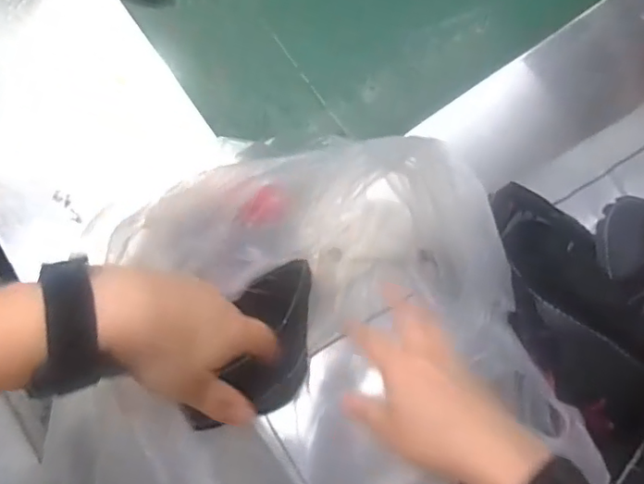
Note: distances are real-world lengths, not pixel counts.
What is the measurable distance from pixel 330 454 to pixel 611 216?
1.186 feet

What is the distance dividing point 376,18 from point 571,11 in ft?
0.78

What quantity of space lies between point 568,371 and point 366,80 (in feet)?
1.22

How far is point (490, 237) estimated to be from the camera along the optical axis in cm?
44.6

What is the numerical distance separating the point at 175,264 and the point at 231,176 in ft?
0.24

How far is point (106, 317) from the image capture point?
26.8 cm

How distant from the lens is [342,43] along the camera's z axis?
2.157 feet

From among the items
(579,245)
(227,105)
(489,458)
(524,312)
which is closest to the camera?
(489,458)

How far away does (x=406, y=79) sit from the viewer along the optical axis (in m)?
0.65

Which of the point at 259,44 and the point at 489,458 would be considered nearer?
the point at 489,458

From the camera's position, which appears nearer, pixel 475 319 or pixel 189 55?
pixel 475 319

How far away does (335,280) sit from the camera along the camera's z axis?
22.73 inches

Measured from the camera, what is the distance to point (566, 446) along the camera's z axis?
44.2cm

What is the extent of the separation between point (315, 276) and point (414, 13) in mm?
344

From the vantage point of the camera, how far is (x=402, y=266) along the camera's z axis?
565 mm

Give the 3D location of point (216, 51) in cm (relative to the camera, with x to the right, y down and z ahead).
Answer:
(-12.8, -23.0, 64.5)

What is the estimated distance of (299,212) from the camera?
44.3 cm

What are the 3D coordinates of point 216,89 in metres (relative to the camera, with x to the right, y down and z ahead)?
(-0.125, -0.180, 0.635)

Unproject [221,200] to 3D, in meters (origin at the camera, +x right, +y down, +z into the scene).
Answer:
(-0.073, -0.032, 0.405)

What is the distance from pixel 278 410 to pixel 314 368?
4.8 centimetres

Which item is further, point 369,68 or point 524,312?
point 369,68

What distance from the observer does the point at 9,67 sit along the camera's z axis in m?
0.60

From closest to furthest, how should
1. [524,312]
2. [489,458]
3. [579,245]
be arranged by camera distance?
[489,458] < [524,312] < [579,245]
